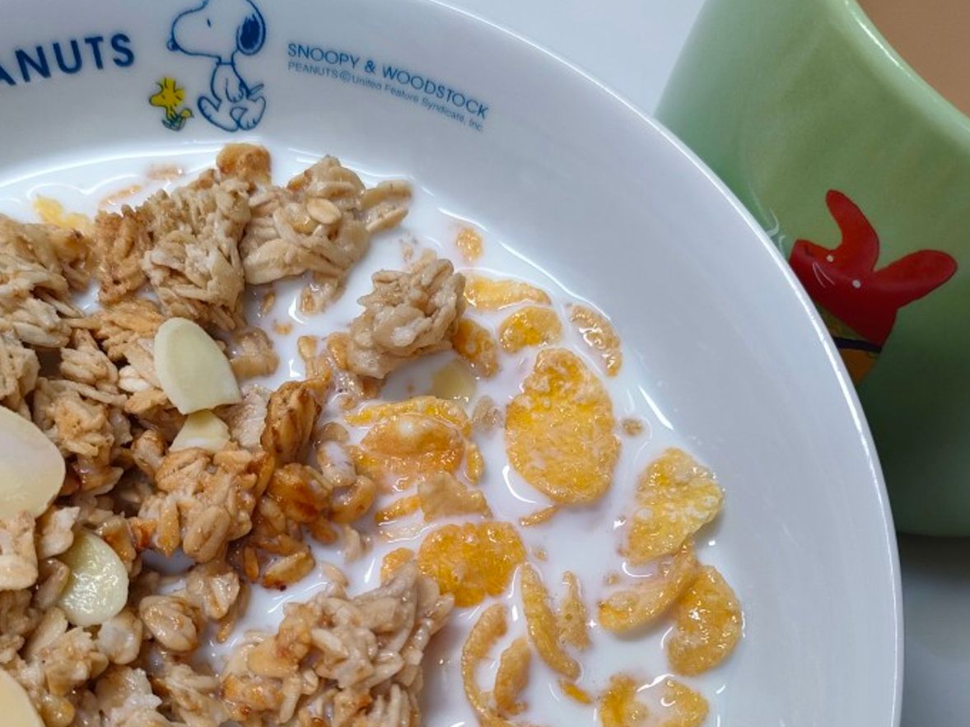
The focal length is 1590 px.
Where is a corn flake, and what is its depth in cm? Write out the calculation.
Pixel: (563, 429)
Endpoints: (548, 348), (575, 503)
Size in the image = √((575 - 548)² + (503 - 348)²) = 157 px
Actual size ≈ 2.0 cm
Depth = focal length · actual size / size in the image = 1590 · 2.0 / 157 = 20.3 cm
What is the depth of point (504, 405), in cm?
20.3
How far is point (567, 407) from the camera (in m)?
0.199
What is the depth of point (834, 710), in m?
0.175
